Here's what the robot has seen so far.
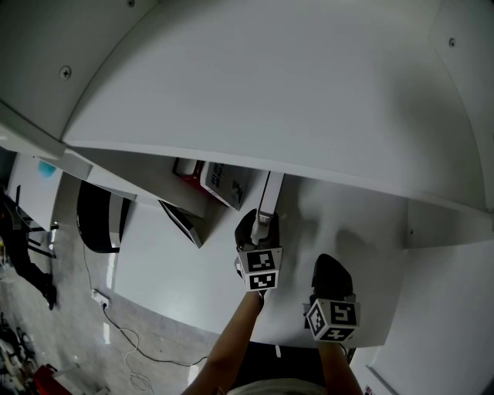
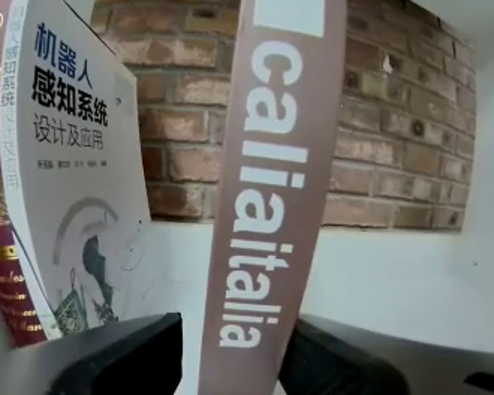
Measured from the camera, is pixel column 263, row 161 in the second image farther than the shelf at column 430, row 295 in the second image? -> no
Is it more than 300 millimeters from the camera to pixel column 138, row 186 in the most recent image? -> no
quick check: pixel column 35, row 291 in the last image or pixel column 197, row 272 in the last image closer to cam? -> It looks like pixel column 35, row 291 in the last image is nearer.
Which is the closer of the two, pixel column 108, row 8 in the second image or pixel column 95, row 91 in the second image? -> Pretty sure it's pixel column 95, row 91 in the second image.
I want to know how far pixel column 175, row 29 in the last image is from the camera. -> It's 301 millimeters away.
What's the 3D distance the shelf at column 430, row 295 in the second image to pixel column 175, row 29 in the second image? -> ~607 millimeters
